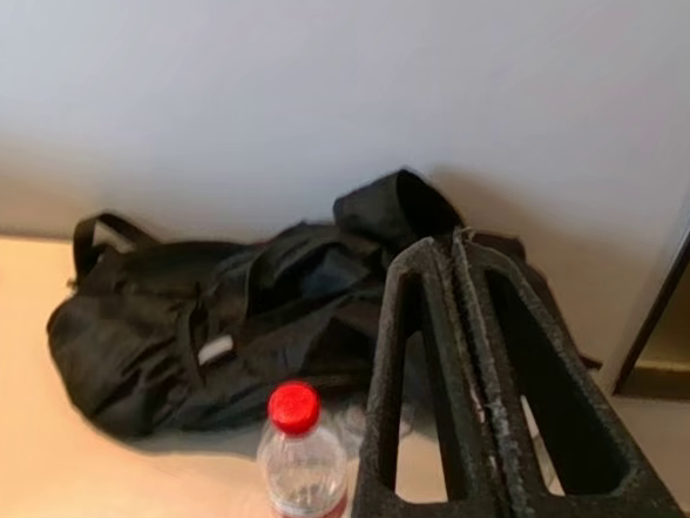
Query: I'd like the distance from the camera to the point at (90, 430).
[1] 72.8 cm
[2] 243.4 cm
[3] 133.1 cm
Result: [1] 72.8 cm
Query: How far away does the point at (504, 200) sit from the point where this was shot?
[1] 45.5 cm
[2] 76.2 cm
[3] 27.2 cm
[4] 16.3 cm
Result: [2] 76.2 cm
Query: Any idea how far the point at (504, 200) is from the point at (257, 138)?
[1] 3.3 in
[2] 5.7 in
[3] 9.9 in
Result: [3] 9.9 in
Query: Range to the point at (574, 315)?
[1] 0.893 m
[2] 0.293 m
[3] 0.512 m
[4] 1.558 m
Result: [1] 0.893 m
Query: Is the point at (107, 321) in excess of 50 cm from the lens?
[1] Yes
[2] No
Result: [1] Yes
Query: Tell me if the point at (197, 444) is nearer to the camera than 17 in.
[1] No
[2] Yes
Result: [1] No
